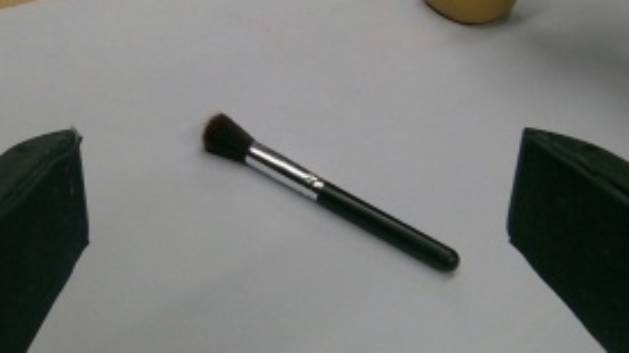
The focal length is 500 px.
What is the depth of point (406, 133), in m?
0.311
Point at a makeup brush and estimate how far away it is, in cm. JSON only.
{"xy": [226, 140], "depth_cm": 27.9}
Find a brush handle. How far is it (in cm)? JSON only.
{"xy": [336, 199], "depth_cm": 25.6}
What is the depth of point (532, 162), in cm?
8.7
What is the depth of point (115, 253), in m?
0.235
